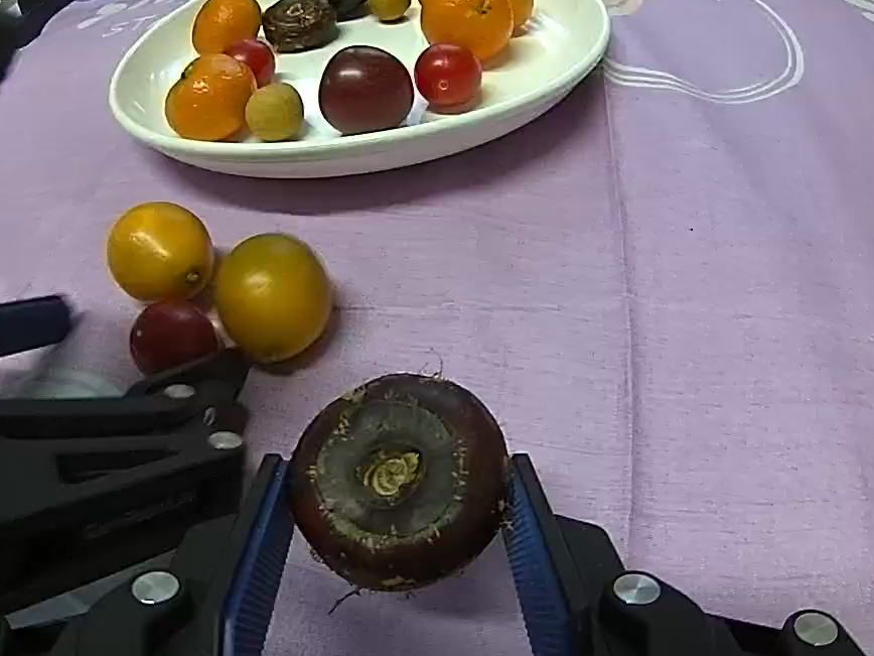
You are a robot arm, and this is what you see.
For someone being photographed and looking back at this camera, is the purple cloth @ (788, 315) on their left or right?

left

Where should a robot be, left or right of the purple cloth @ (788, 315), to push it away from the side edge of the picture it's nearest?

right

